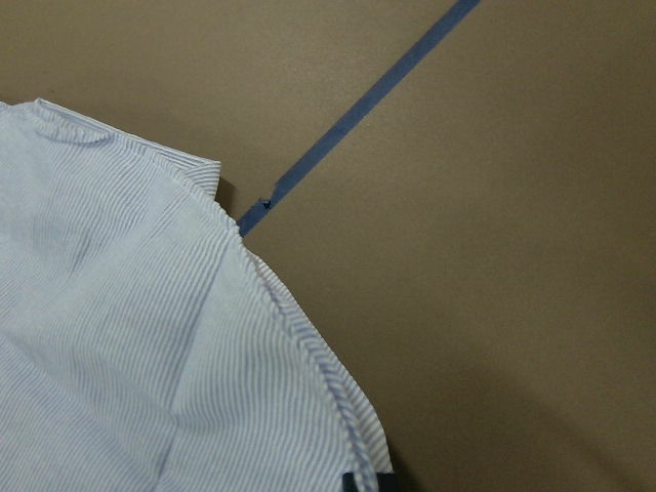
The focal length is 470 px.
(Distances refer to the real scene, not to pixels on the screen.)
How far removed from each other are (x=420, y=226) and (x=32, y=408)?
22.8 centimetres

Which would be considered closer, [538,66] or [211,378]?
[211,378]

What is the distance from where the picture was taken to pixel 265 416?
195mm

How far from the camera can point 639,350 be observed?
20.1cm

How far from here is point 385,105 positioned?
0.858 feet

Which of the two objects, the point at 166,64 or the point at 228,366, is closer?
the point at 228,366

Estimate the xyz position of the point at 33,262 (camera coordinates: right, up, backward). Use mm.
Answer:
(-175, -11, -280)

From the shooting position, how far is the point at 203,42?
1.013ft

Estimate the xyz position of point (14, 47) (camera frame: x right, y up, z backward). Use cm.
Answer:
(-24.0, 15.0, -35.9)

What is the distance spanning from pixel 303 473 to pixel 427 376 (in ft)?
0.239

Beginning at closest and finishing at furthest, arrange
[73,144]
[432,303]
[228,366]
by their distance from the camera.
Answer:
[228,366]
[432,303]
[73,144]

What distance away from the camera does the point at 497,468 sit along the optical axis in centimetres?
20.4

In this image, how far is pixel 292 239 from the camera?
255 mm

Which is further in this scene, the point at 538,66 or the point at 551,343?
the point at 538,66

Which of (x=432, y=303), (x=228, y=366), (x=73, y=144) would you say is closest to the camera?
(x=228, y=366)

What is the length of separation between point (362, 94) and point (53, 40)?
24.6 centimetres

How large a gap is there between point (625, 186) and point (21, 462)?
334 mm

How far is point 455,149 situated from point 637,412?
14.3cm

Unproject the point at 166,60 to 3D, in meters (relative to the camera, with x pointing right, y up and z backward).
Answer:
(-0.108, 0.121, -0.314)

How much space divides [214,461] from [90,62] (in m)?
0.282

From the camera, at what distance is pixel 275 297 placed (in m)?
0.208

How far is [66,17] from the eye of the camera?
1.154ft

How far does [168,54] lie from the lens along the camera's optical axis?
315 millimetres
